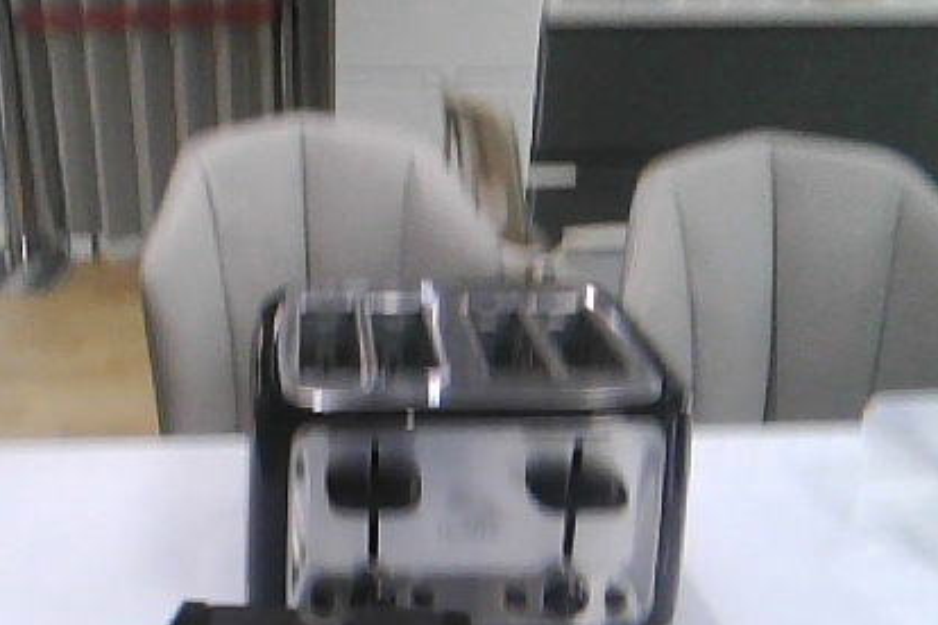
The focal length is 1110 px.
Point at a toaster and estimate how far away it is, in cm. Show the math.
Pixel: (472, 444)
Endpoints: (253, 457), (685, 463)
Size in pixels = √((685 − 253)² + (463 − 457)²) = 432 px
Physical size ≈ 24.9 cm
Depth = focal length × physical size / size in pixels = 1110 × 24.9 / 432 = 64.0 cm
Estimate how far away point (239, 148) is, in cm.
153.4
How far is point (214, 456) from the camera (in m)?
0.955
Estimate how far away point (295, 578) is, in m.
0.663
